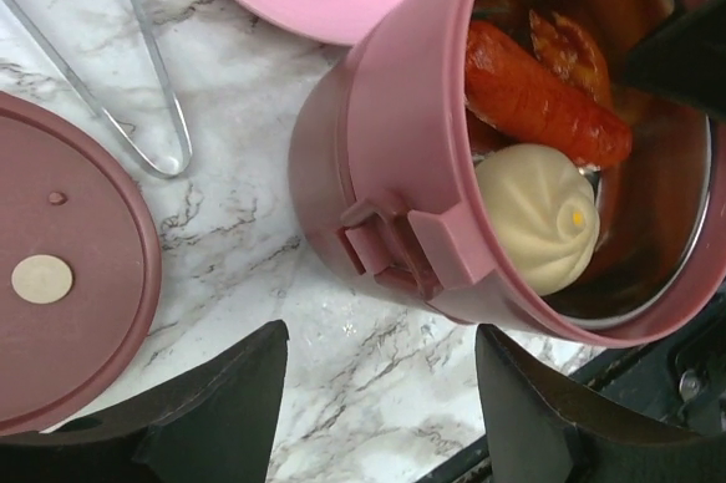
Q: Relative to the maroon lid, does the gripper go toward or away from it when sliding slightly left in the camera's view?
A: toward
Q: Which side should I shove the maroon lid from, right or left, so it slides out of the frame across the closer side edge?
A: right
